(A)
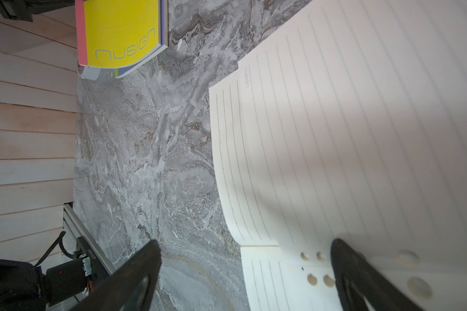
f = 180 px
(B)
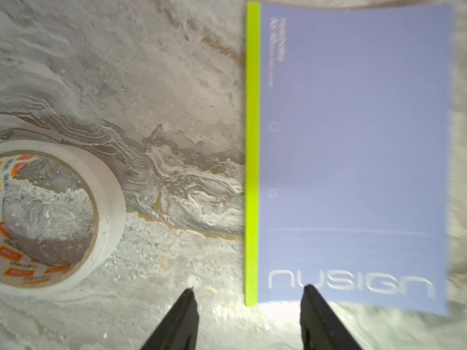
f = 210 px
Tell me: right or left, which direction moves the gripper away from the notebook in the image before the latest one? Left.
